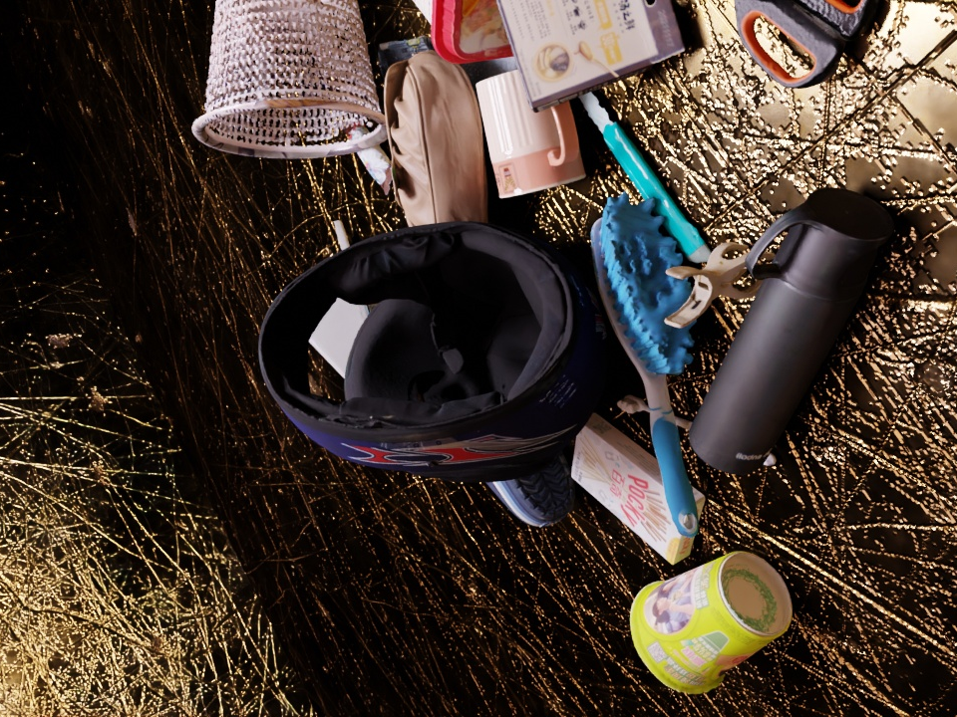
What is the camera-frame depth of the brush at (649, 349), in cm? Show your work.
Opposite edges: (601, 216), (697, 534)
True span across the line of sight ≈ 29.5 cm
Span in pixels = √((697 - 601)² + (534 - 216)²) = 332 px
Focal length ≈ 910 px
Distance from the camera = focal length × true span / span in pixels = 910 × 29.5 / 332 = 80.9 cm
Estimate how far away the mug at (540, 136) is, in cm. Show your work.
Opposite edges: (516, 69), (542, 190)
True span across the line of sight ≈ 11.2 cm
Span in pixels = √((542 - 516)² + (190 - 69)²) = 124 px
Distance from the camera = focal length × true span / span in pixels = 910 × 11.2 / 124 = 82.2 cm
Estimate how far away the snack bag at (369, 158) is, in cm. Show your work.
Opposite edges: (350, 128), (392, 184)
True span across the line of sight ≈ 8.7 cm
Span in pixels = √((392 - 350)² + (184 - 128)²) = 70 px
Distance from the camera = focal length × true span / span in pixels = 910 × 8.7 / 70 = 113.1 cm
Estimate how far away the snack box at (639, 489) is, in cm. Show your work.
Opposite edges: (575, 437), (693, 540)
True span across the line of sight ≈ 16.1 cm
Span in pixels = √((693 - 575)² + (540 - 437)²) = 157 px
Distance from the camera = focal length × true span / span in pixels = 910 × 16.1 / 157 = 93.3 cm
